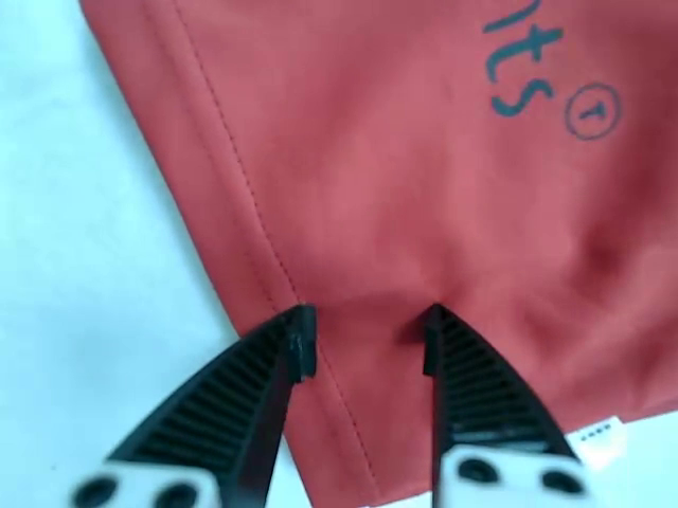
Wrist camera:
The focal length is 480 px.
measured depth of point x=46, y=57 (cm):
11.5
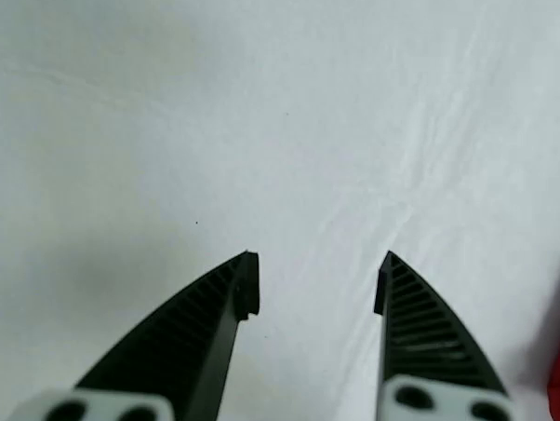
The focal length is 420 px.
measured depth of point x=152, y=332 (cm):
9.6
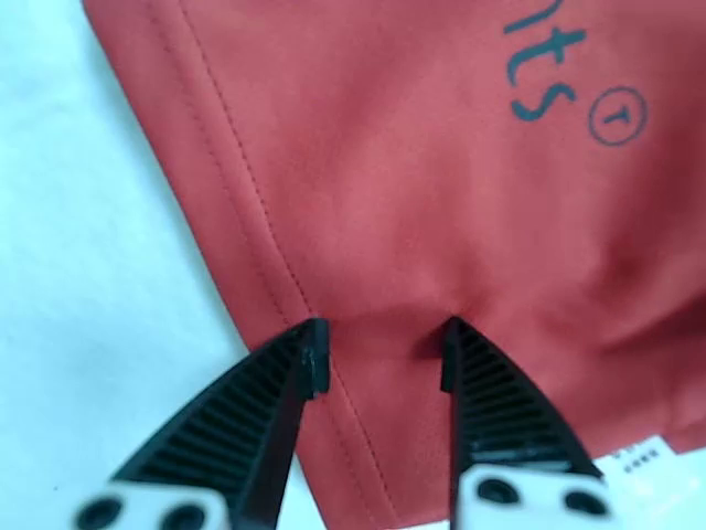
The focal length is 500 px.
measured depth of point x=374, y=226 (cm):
11.4
